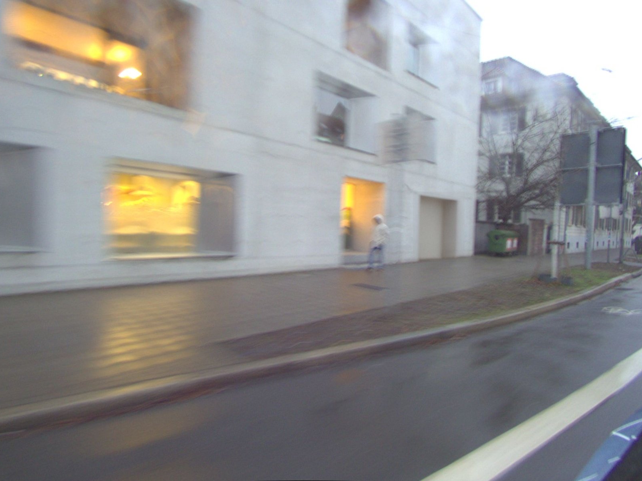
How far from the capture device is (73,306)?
21.1 feet

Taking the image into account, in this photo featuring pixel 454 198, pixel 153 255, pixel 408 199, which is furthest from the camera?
pixel 454 198

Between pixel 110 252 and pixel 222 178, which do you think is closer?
pixel 110 252

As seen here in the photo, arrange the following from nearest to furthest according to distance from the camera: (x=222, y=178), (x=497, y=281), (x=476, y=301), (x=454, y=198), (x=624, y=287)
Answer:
(x=476, y=301)
(x=222, y=178)
(x=497, y=281)
(x=624, y=287)
(x=454, y=198)

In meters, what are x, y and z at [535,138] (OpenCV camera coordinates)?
(15.33, -7.06, 29.14)

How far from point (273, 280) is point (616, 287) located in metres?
10.3

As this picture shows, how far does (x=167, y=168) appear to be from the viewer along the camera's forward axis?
925 cm

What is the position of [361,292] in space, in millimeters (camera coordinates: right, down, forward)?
(912, 1122, 9052)

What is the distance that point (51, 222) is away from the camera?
7.47 meters

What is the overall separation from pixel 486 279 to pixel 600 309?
366 centimetres

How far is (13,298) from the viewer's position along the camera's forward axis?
6.87 meters

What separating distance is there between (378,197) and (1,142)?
11837mm

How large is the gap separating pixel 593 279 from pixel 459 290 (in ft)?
19.7

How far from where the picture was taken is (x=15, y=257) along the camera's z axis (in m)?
7.07

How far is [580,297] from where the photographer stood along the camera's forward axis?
9.98 meters

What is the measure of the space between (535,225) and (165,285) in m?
22.2

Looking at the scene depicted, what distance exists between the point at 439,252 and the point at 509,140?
53.4 ft

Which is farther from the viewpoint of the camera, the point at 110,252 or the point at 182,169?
the point at 182,169

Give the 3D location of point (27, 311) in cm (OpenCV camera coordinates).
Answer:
(-538, 125, 710)

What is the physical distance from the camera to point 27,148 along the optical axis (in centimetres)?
720

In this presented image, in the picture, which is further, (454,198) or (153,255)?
(454,198)

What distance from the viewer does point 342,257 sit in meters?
13.8

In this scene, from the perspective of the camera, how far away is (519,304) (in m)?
8.42
